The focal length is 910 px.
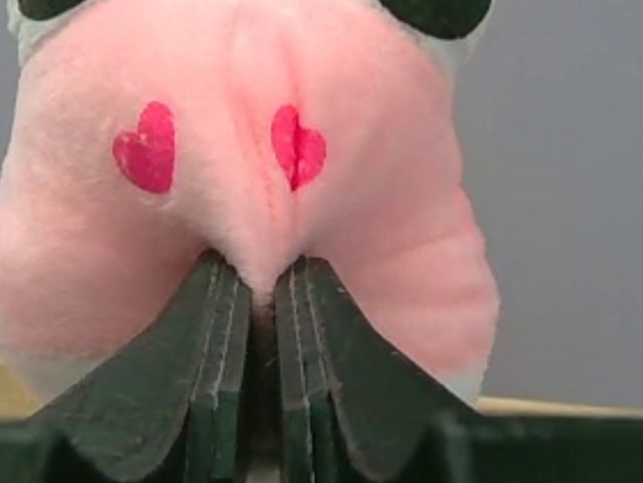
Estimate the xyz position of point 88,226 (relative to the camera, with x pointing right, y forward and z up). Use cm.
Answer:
(-3.6, 13.7, 0.2)

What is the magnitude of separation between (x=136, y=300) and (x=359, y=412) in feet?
0.216

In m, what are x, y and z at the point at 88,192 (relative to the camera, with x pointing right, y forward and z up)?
(-0.036, 0.137, 0.008)

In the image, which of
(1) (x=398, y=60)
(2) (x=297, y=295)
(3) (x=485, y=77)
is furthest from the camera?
(3) (x=485, y=77)

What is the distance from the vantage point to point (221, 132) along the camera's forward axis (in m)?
0.131

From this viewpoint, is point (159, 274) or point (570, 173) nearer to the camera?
point (159, 274)

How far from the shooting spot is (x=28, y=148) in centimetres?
14.1

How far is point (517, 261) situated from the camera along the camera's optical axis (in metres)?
0.421

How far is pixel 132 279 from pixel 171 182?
0.057 ft

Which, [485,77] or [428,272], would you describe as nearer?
[428,272]

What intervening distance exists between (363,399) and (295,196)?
0.168ft

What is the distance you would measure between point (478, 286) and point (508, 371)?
293 millimetres

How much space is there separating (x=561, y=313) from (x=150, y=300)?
31.3 cm

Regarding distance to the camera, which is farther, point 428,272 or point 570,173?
point 570,173

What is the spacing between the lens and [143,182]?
0.133 m

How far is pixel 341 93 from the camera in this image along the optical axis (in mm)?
137

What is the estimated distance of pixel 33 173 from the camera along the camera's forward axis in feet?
0.461

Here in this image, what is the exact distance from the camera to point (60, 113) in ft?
0.451

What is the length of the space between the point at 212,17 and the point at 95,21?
0.066 ft

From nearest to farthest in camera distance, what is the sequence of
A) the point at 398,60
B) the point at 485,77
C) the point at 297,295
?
the point at 297,295, the point at 398,60, the point at 485,77

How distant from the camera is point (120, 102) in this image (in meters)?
0.134

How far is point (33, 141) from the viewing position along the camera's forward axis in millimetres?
141

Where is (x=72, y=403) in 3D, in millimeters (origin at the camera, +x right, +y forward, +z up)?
(-23, 84, -15)
